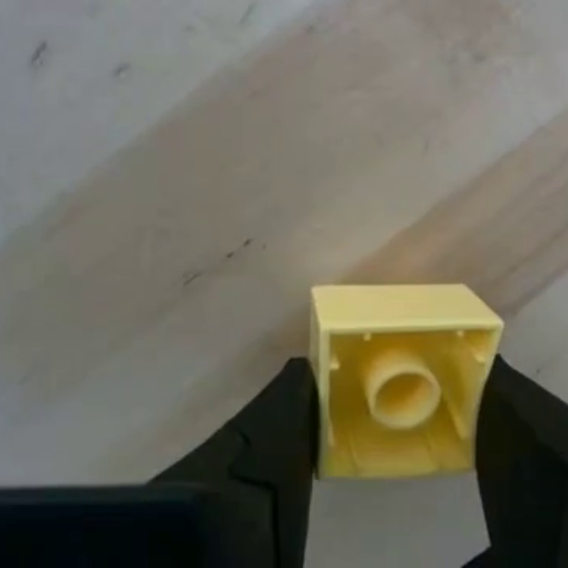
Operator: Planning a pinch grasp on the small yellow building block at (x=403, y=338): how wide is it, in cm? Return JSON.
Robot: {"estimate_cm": 2.9}
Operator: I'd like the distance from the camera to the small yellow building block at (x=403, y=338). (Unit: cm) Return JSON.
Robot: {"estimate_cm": 9.1}
